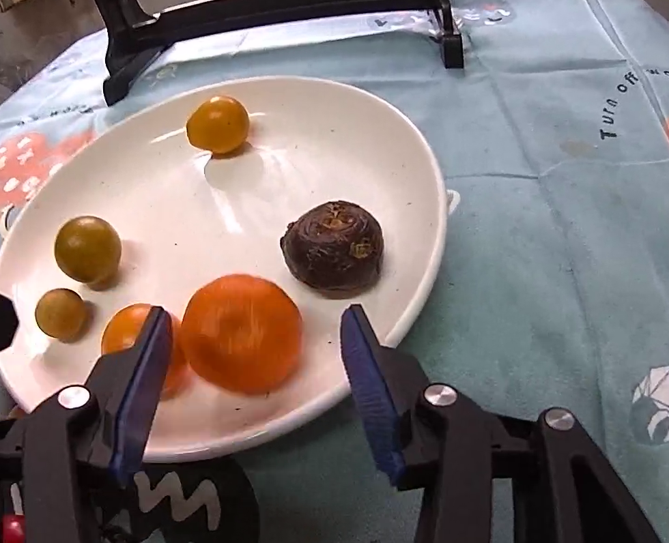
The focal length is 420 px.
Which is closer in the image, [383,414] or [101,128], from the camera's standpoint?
[383,414]

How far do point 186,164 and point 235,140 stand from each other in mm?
42

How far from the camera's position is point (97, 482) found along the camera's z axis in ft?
0.20

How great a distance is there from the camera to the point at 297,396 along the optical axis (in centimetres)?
15.2

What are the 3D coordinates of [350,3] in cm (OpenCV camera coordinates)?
(2.4, -24.8, 33.6)

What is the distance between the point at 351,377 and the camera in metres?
0.11

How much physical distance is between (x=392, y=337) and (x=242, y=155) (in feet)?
0.58

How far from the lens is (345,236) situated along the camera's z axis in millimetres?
176

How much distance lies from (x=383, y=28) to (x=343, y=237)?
1.010 feet

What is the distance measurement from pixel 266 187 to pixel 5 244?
0.17m

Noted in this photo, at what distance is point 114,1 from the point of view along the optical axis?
334 millimetres

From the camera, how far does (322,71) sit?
1.087ft

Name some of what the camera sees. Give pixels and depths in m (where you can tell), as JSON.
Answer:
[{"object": "white plate", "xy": [416, 147], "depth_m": 0.204}, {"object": "dark water chestnut", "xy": [332, 246]}]

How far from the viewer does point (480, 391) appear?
0.526 feet

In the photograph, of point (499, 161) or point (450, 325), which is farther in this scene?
point (499, 161)

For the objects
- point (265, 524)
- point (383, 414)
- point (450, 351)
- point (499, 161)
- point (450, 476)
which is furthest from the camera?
point (499, 161)

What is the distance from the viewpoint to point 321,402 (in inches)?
5.16

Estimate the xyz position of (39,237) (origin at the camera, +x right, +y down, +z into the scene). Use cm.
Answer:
(-18.8, -1.6, 22.1)
